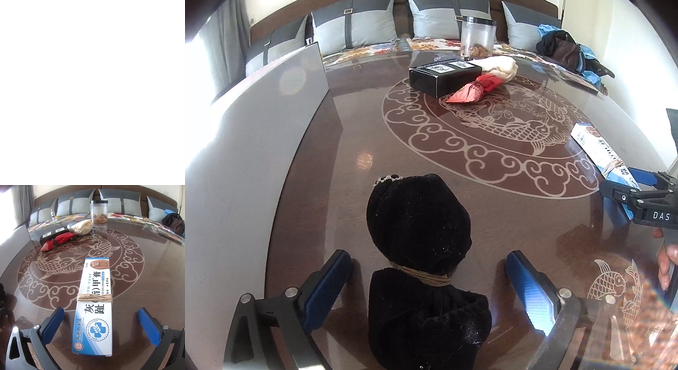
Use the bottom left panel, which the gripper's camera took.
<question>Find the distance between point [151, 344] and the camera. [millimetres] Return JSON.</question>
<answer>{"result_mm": 71}</answer>
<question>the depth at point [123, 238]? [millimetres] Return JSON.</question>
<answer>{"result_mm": 243}</answer>
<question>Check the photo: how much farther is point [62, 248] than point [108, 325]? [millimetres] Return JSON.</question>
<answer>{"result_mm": 150}</answer>
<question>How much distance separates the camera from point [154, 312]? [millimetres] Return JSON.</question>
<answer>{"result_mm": 100}</answer>
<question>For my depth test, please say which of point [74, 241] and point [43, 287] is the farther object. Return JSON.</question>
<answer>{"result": "point [74, 241]"}</answer>
